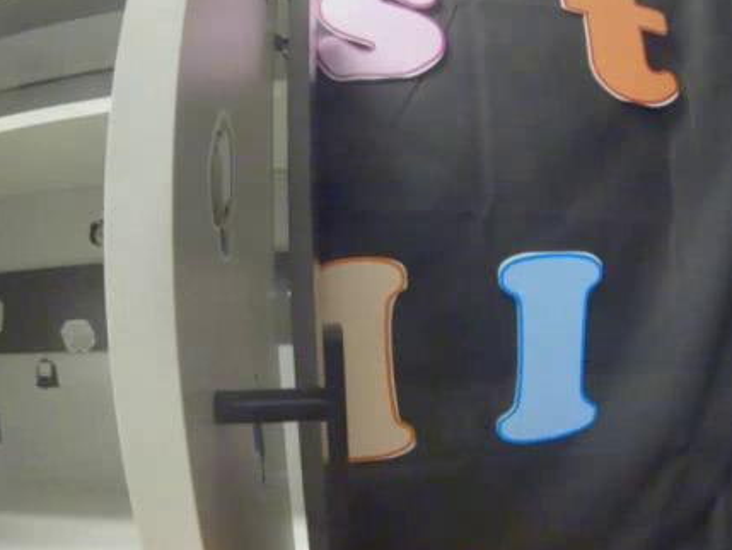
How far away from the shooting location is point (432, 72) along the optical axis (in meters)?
0.575

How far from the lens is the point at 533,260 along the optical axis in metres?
0.583

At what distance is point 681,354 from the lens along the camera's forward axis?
60.6cm

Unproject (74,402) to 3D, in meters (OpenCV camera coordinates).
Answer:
(-0.329, 0.151, 0.535)

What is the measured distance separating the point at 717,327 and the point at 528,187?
329 millimetres

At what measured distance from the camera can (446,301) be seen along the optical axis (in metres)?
0.581

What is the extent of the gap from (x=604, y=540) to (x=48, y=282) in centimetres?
79.0

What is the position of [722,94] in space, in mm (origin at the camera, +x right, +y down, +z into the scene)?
(478, -300, 599)

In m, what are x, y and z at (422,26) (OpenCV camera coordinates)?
(0.062, -0.328, 0.572)

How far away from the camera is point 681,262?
60.6 centimetres

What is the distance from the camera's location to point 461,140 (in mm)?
579

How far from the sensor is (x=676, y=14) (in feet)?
1.938

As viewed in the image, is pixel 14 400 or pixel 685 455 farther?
pixel 685 455

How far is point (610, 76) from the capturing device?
586 mm

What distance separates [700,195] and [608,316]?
0.746 feet

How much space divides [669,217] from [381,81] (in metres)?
0.391

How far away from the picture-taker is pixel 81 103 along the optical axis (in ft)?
1.120

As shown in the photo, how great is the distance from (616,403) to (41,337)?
2.234 feet

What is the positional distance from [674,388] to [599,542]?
25.9cm
